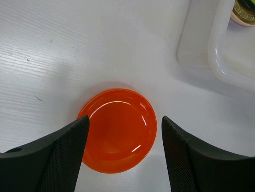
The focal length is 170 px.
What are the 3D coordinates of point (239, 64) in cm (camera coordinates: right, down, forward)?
(27.0, -7.5, 40.7)

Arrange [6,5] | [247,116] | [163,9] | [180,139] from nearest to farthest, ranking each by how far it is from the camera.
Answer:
[180,139] → [6,5] → [163,9] → [247,116]

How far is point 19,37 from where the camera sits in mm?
245

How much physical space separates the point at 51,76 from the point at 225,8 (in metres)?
0.26

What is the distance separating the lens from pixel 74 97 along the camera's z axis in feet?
0.92

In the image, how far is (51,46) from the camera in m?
0.26

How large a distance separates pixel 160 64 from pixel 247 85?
14.7 centimetres

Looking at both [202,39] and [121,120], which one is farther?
[121,120]

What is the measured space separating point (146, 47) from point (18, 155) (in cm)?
28.6

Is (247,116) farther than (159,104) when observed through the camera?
Yes

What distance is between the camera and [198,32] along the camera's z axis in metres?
0.28

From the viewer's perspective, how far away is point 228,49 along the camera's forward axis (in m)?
0.39

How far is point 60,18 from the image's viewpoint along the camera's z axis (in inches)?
10.27

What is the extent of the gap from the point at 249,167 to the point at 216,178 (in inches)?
0.61

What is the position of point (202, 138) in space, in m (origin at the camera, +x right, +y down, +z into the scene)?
(0.175, 0.098, 0.392)

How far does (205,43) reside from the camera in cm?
25.3

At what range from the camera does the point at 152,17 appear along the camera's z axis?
0.31m
